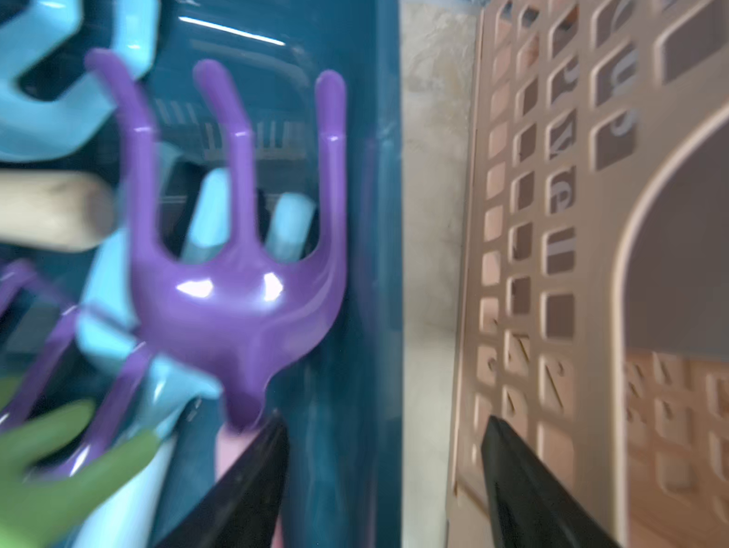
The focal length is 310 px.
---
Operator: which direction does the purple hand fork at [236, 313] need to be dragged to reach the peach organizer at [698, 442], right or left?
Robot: right
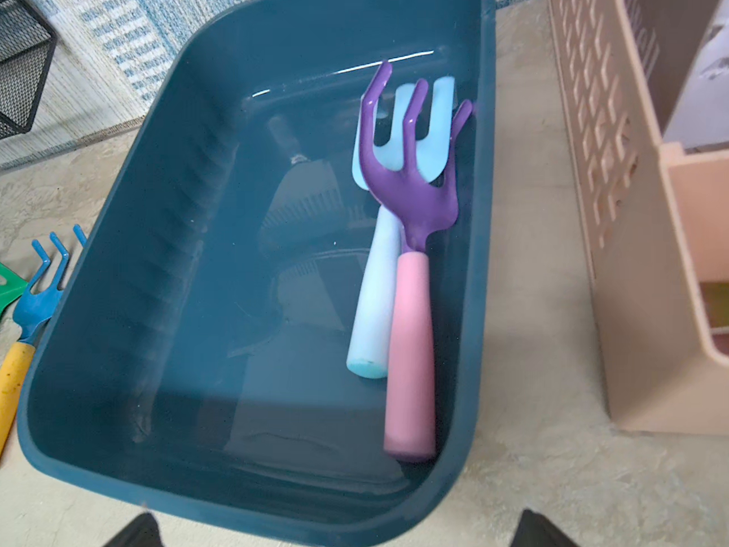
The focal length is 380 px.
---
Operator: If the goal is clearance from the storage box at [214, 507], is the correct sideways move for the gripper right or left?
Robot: right
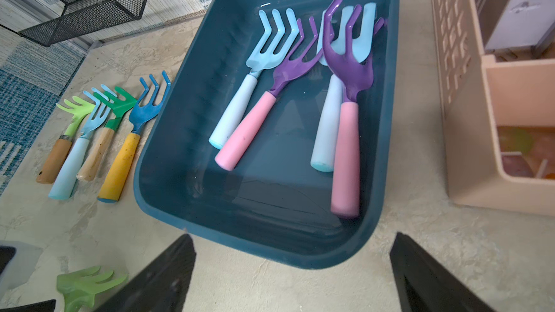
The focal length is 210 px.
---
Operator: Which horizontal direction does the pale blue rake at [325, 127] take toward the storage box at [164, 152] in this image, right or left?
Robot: left
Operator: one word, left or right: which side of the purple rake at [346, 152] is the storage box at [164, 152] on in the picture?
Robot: left
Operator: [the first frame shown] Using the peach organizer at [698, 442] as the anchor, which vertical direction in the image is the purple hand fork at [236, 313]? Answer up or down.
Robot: up
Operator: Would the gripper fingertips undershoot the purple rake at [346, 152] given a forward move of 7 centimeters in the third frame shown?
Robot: yep
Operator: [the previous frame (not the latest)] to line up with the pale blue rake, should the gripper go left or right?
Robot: right
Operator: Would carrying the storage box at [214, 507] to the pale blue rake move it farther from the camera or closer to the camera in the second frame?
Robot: farther
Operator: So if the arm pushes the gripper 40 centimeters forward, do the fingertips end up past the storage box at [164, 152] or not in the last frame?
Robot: yep
